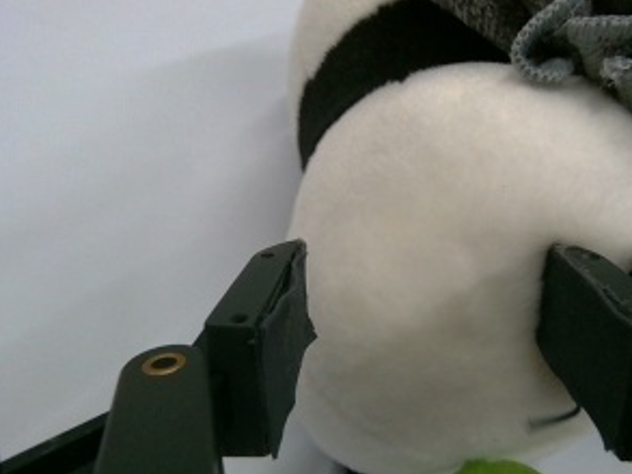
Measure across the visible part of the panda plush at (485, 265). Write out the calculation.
Physical span ≈ 13.2 cm
Edge pixels: (485, 37), (485, 457)
Apparent span = 457 - 37 = 420 px
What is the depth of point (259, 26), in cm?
32.5
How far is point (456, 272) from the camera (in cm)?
12.4
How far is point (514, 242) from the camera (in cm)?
10.3
